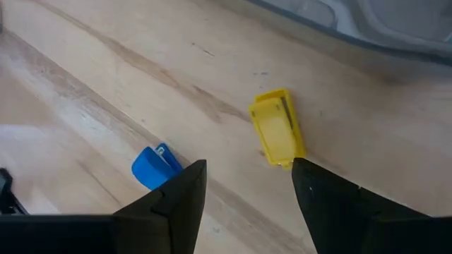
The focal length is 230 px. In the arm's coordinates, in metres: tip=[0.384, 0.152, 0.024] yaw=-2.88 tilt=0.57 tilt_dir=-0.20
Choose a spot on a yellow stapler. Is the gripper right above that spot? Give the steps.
Yellow stapler: at (277, 127)
Going straight down, the gripper lands at: (267, 156)
Offset right in the picture ≈ 0.011 m
Offset up in the picture ≈ 0.019 m
Picture right, in the arm's axes = (cos(yaw), sin(yaw)) = (cos(-2.88), sin(-2.88)) = (-0.966, -0.259)
Picture up, in the arm's axes = (-sin(yaw), cos(yaw)) = (0.259, -0.966)
Move = offset right × picture right + offset up × picture up = 0.011 × (-0.966, -0.259) + 0.019 × (0.259, -0.966) = (-0.006, -0.021) m
Goal = tip + move = (0.384, 0.152) + (-0.006, -0.021) = (0.378, 0.131) m
Length of the move = √((-0.006)² + (-0.021)²) = 0.022 m
Lined up (within 0.02 m)? 0.022 ≥ 0.02, so no
